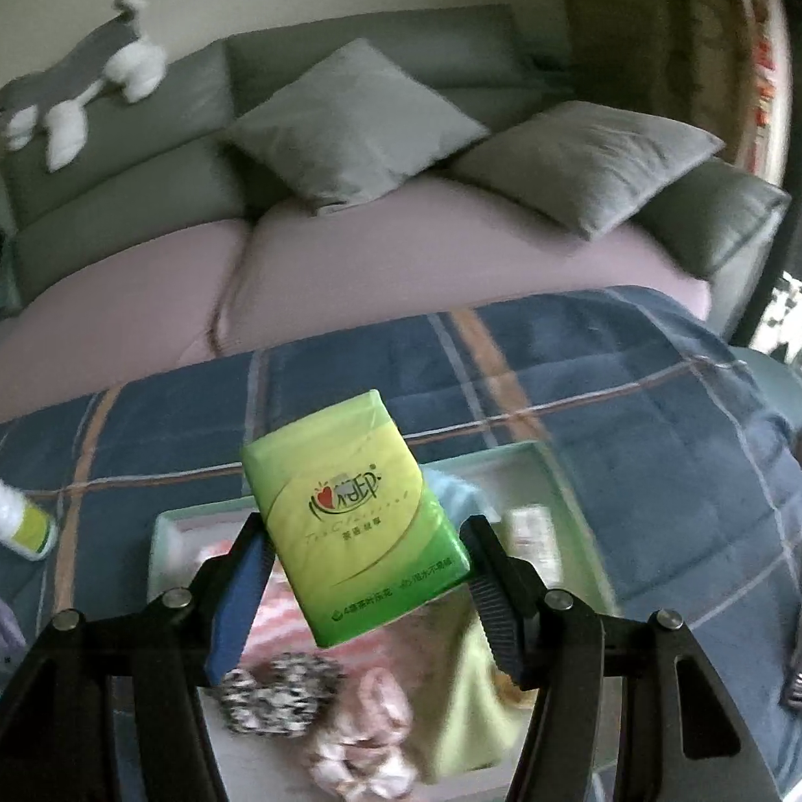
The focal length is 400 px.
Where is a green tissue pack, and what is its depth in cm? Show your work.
Pixel: (356, 517)
Opposite edges: (275, 551), (426, 483)
Apparent size = √((426 − 275)² + (551 − 483)²) = 166 px
Real size ≈ 4.4 cm
Depth = focal length × real size / apparent size = 400 × 4.4 / 166 = 10.6 cm
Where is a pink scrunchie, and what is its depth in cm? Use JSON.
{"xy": [363, 731], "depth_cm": 16.7}
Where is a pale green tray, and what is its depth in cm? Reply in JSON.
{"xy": [557, 478], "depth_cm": 24.9}
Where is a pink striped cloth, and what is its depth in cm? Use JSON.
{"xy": [279, 621], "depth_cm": 21.3}
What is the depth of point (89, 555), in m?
0.29
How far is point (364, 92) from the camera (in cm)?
58.7
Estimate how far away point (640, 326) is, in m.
0.35
